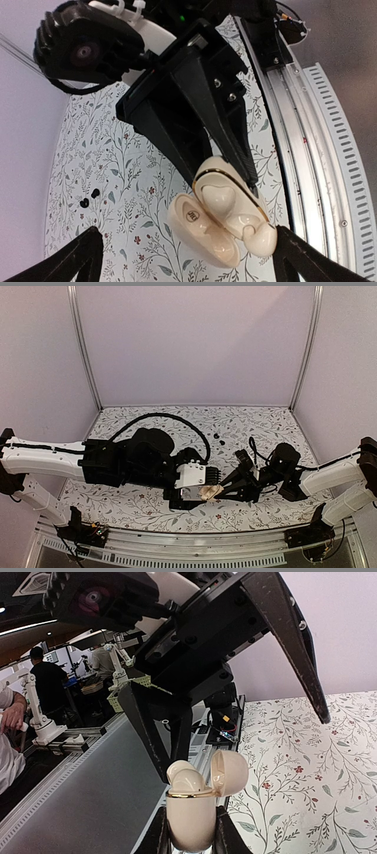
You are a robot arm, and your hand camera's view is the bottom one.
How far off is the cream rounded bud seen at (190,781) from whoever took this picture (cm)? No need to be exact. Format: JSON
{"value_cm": 8}

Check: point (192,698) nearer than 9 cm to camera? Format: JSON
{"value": false}

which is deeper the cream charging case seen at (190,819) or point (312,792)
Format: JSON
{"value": "point (312,792)"}

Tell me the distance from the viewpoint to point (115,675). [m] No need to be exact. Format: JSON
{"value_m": 1.27}

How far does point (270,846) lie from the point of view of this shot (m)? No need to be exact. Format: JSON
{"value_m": 0.23}

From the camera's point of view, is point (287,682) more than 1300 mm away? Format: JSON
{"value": false}

